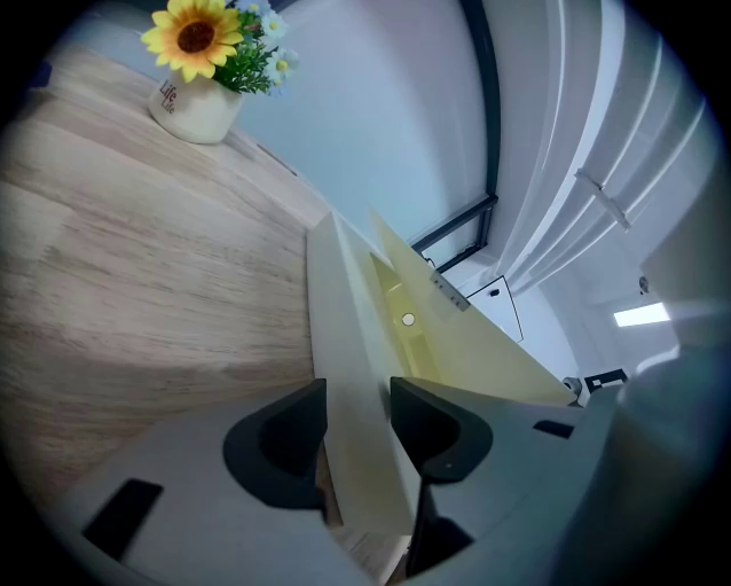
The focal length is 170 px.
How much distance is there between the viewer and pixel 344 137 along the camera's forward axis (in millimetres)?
594

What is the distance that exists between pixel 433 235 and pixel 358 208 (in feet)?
2.598

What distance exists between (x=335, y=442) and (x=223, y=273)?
5.70 inches

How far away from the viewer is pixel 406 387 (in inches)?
3.29

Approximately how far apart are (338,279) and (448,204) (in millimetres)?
1464

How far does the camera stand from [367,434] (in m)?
0.091

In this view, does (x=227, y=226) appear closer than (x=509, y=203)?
Yes

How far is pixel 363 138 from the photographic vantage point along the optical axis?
0.626 meters

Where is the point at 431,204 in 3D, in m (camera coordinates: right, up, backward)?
(0.495, 0.664, -1.169)

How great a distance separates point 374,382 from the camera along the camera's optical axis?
103mm

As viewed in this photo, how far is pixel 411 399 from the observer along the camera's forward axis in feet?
0.247

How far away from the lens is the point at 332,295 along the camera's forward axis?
14.5cm

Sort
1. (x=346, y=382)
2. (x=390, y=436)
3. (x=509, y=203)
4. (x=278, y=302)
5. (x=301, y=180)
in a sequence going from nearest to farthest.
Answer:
(x=390, y=436) → (x=346, y=382) → (x=278, y=302) → (x=301, y=180) → (x=509, y=203)

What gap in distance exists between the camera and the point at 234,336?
0.091 m

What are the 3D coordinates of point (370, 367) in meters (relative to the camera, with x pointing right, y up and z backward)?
(0.003, -0.049, -0.108)

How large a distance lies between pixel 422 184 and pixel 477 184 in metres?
0.559

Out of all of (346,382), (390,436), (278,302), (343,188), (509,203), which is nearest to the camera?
(390,436)

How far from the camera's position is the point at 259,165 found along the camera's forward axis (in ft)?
0.752

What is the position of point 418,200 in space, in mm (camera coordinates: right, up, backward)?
(372, 649, -1092)

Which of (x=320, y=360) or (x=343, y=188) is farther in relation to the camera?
(x=343, y=188)

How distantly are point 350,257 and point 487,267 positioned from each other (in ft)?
7.846

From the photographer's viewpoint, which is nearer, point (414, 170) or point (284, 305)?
point (284, 305)

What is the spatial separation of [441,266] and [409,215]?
1218mm
